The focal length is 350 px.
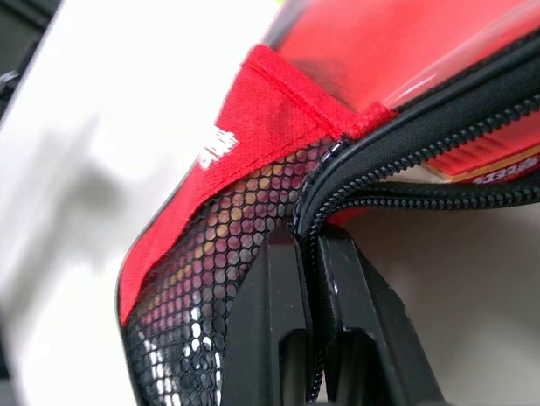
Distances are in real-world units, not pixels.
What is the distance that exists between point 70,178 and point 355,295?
330 millimetres

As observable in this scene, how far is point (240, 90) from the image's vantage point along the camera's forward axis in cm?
10.6

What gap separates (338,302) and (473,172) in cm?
4.9

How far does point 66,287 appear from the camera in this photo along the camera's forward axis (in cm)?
26.6

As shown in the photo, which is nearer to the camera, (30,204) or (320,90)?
(320,90)

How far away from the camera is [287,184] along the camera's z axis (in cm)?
9.8

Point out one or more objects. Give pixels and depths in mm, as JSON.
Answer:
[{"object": "table tennis paddle", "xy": [483, 159], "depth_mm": 81}]

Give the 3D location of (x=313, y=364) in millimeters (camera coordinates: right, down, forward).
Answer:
(8, 30, 65)

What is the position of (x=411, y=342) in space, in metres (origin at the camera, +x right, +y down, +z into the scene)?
(0.025, 0.025, 0.060)

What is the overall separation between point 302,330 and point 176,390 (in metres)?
0.063

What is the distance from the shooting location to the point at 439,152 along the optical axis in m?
0.068

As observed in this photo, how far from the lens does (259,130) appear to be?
10.2 centimetres

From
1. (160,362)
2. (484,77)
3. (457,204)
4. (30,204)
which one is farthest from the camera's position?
(30,204)

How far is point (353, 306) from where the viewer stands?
0.211ft

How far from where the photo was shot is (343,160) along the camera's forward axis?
77 millimetres

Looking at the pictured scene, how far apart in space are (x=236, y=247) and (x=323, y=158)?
36 millimetres

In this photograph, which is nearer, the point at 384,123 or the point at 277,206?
the point at 384,123

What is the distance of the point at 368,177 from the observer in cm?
7.4
